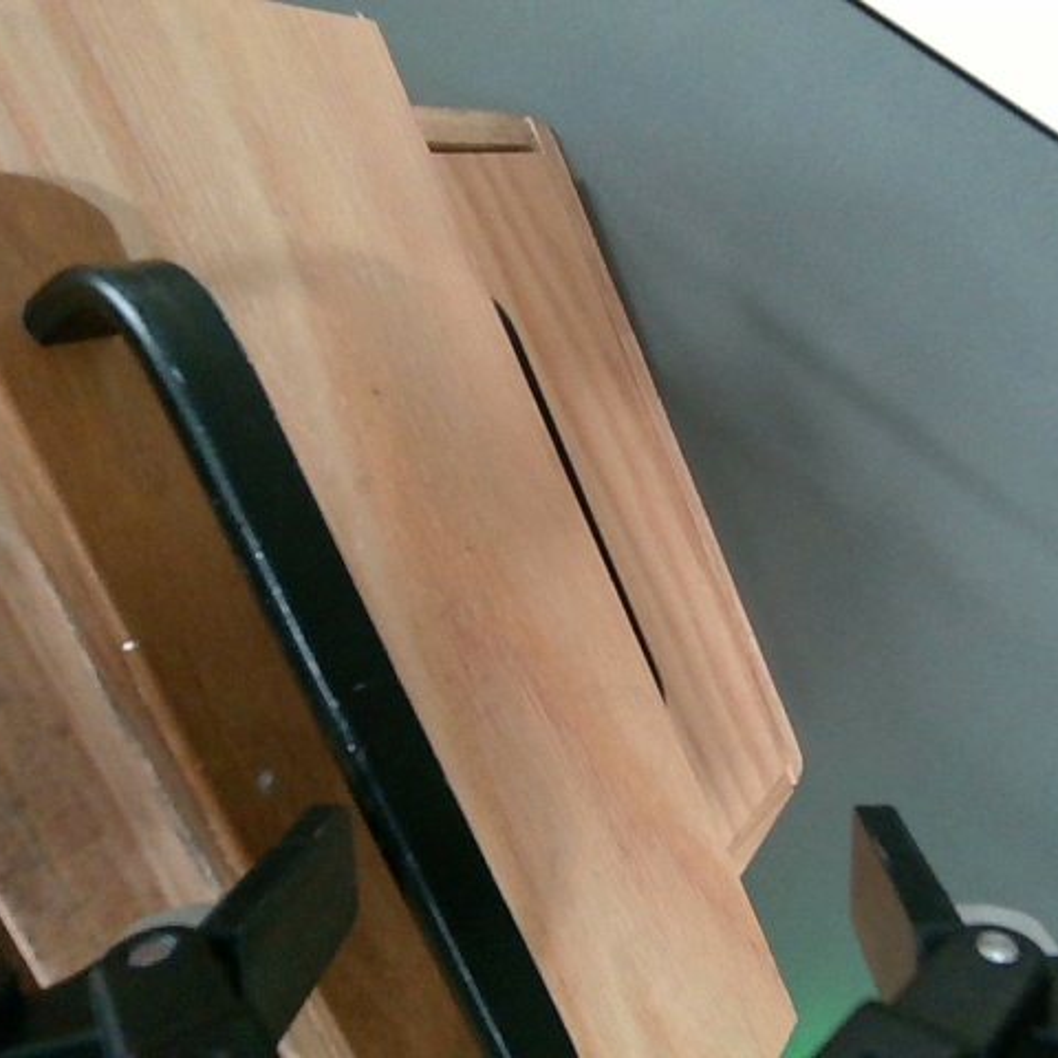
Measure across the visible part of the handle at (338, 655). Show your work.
True size ≈ 13.0 cm
Edges: (90, 267), (537, 967)
Apparent size = √((537 - 90)² + (967 - 267)²) = 831 px
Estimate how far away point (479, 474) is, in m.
0.208
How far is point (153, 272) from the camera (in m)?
0.122
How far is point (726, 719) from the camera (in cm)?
38.1
